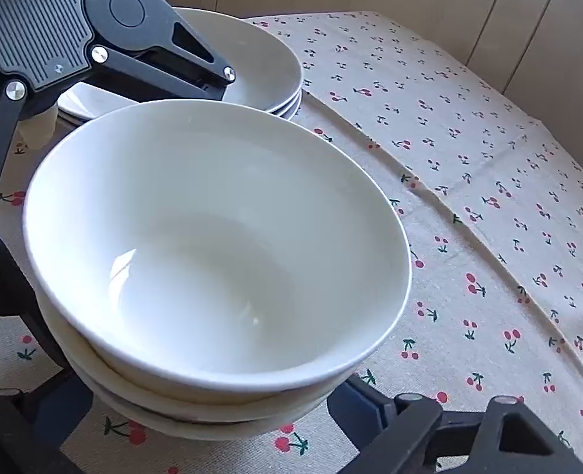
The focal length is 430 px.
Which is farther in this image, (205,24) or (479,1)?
(479,1)

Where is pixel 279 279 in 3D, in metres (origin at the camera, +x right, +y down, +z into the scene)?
(-0.004, 0.014, 0.147)

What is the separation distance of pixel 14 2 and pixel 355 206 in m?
0.137

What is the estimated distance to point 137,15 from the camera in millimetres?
157

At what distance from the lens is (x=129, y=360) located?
0.245 ft

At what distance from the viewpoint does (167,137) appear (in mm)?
137

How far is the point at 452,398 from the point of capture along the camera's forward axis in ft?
0.647

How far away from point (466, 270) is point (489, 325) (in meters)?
0.038

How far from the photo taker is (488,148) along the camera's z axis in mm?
373

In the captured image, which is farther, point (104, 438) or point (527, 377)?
point (527, 377)

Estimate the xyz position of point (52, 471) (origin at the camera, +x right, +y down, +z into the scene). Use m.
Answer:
(-0.036, 0.037, 0.054)

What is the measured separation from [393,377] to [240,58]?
0.253m

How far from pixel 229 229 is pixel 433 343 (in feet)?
0.427

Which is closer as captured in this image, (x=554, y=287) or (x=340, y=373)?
(x=340, y=373)

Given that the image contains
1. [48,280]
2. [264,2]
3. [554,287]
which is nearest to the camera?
[48,280]

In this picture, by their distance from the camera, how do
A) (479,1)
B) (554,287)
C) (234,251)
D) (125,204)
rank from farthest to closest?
(479,1)
(554,287)
(234,251)
(125,204)

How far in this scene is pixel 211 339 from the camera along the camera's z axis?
0.130 meters

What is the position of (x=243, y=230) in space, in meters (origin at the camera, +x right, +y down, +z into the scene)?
(-0.017, -0.002, 0.153)

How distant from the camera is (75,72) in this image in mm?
134

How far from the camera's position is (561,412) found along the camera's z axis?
0.208 m

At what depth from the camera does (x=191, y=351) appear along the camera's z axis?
12.4 centimetres

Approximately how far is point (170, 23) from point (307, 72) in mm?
224

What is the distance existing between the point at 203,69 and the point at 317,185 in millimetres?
84
